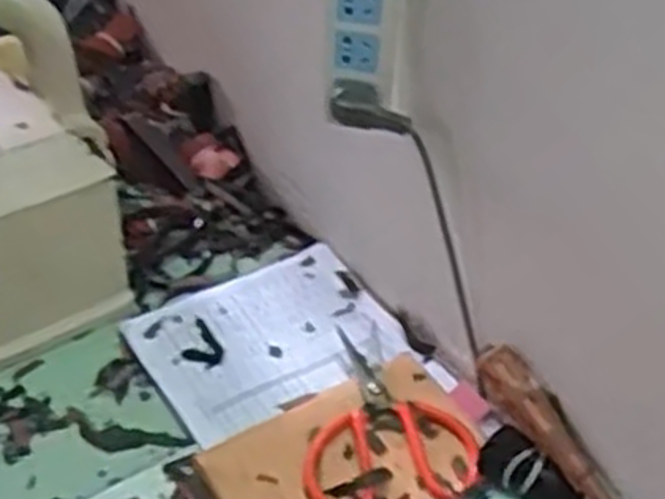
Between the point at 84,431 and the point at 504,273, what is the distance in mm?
354

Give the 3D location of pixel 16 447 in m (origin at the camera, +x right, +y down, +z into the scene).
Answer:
(-0.244, 0.152, 0.874)

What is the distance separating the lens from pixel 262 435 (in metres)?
0.851

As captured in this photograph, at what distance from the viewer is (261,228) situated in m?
1.076

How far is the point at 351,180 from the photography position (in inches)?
40.42

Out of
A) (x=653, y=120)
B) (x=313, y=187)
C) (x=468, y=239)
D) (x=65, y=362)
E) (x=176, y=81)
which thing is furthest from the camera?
(x=176, y=81)

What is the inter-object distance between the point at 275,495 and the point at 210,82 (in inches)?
19.28

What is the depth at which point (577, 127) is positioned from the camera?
78.2 cm

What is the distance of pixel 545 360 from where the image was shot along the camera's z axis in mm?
802

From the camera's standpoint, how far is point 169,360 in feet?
3.052

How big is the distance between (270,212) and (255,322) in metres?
0.163

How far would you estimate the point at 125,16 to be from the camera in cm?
122.5

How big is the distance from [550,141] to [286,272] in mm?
323

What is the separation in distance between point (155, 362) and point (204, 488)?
151 millimetres

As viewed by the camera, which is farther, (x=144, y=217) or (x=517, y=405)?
(x=144, y=217)

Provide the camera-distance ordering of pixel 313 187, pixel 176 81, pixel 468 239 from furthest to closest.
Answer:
pixel 176 81, pixel 313 187, pixel 468 239

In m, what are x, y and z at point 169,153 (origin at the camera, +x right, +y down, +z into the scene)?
(-0.168, -0.101, 1.118)

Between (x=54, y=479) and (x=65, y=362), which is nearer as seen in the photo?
(x=54, y=479)

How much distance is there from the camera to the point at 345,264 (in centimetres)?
102.4

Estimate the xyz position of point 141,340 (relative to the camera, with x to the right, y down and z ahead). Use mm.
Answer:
(-163, 76, 948)

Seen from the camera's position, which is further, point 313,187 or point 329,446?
point 313,187

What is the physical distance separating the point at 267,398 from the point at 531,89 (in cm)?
33.5

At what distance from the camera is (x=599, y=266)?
79.7cm
